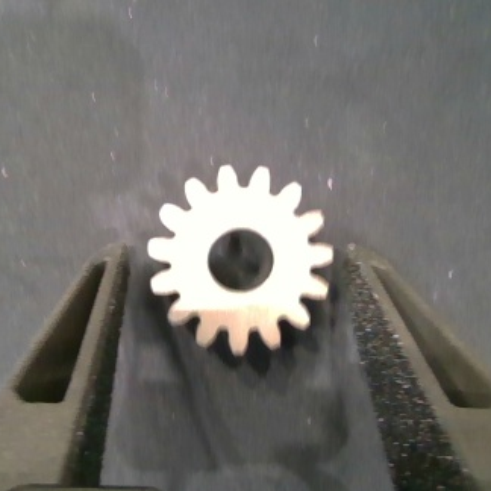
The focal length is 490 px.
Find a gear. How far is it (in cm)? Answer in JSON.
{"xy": [235, 209], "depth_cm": 11.0}
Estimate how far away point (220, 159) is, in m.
0.135
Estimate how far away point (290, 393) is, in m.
0.137
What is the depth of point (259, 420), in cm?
13.7
